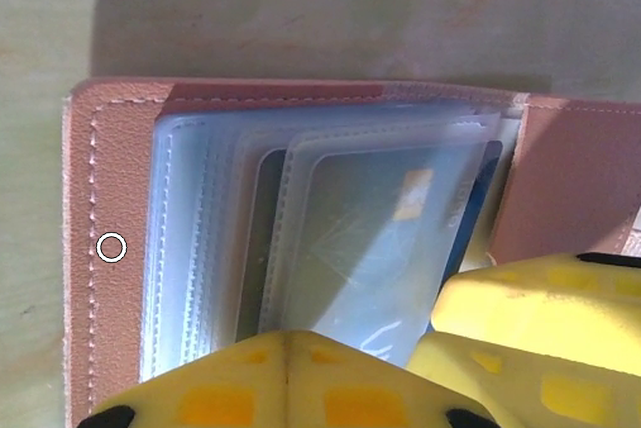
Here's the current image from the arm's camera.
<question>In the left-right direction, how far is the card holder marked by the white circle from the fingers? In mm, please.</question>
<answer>Left by 28 mm.</answer>
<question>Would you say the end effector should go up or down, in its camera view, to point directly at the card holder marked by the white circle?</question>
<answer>Up.</answer>
